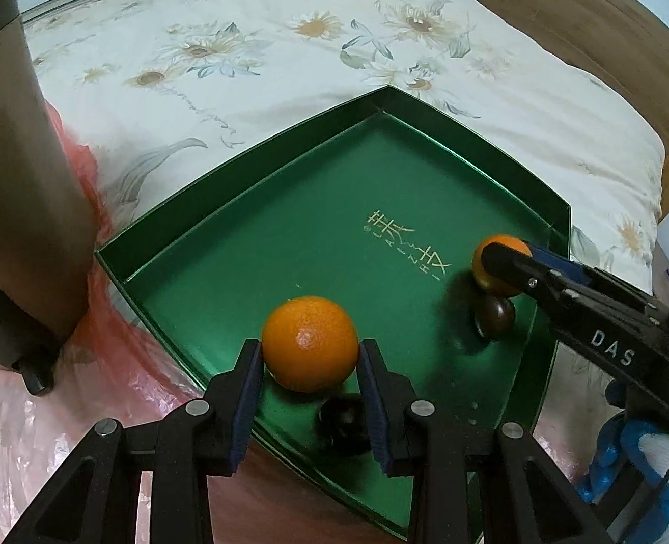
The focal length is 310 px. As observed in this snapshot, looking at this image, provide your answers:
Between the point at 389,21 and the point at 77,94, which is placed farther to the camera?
the point at 389,21

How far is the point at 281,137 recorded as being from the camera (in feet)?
0.638

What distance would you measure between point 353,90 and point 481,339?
282mm

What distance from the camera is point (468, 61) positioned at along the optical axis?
39.6cm

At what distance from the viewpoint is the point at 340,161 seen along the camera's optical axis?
23.2cm

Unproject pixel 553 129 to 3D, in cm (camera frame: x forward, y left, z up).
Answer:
(34.4, -33.0, 20.6)

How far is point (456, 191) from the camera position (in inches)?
9.70

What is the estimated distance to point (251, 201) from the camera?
192 millimetres

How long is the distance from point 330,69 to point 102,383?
38.6 cm

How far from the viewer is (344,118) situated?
0.807 ft

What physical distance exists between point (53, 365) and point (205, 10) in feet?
2.044

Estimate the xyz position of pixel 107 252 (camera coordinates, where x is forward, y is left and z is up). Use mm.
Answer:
(125, 112, 10)

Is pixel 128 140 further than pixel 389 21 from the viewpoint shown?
No

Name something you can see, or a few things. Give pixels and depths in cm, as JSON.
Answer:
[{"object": "flowered bedspread", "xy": [255, 26], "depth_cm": 37.1}, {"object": "orange", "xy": [309, 350], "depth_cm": 10.5}]

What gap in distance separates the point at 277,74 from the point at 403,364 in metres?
0.316

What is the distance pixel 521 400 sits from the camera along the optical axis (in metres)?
0.140

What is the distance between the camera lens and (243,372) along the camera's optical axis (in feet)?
0.308

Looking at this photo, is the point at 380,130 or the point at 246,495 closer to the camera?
the point at 246,495
